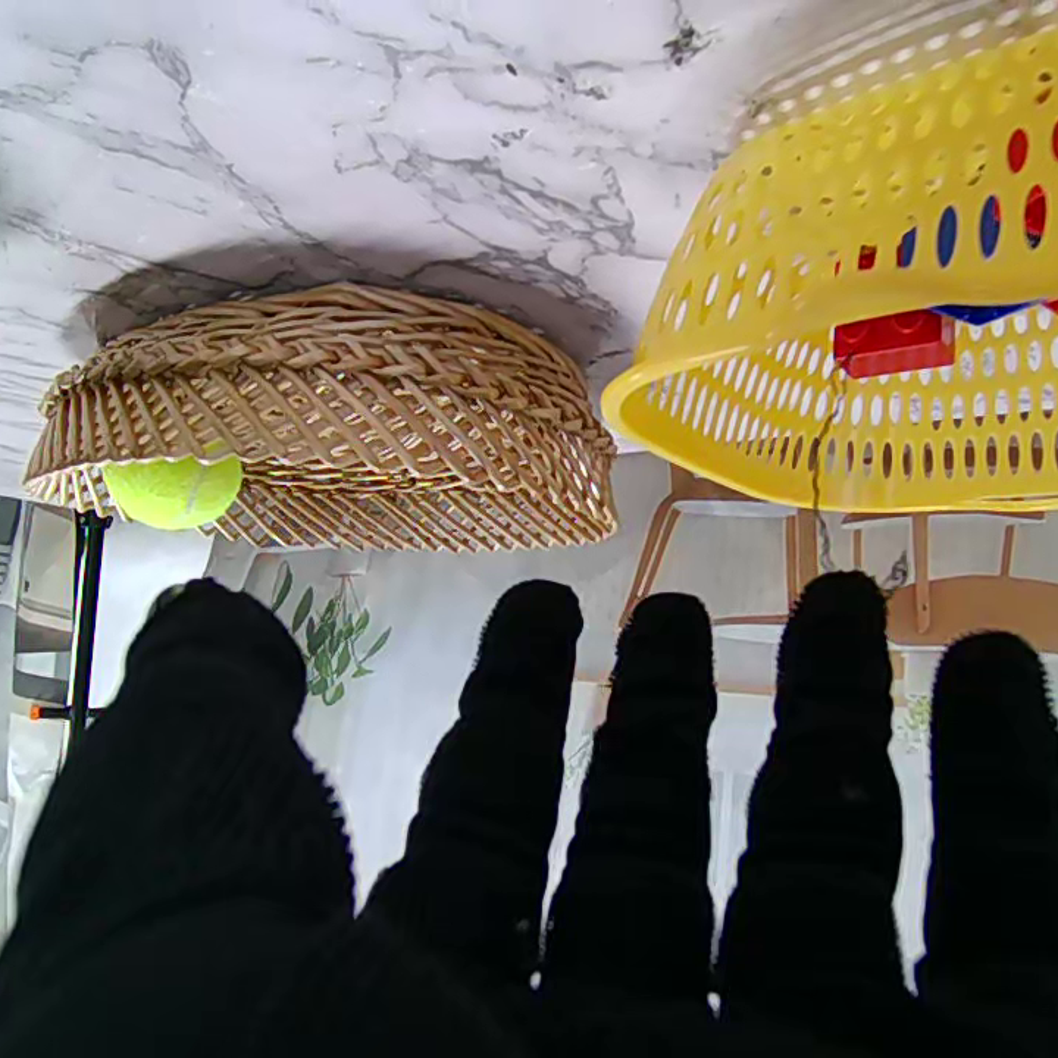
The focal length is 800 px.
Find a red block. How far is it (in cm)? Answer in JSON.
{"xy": [889, 343], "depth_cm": 23.7}
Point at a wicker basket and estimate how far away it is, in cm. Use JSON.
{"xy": [398, 409], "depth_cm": 27.3}
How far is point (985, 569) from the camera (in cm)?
64.2
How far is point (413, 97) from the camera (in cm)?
19.2
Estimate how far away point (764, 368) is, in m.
0.261
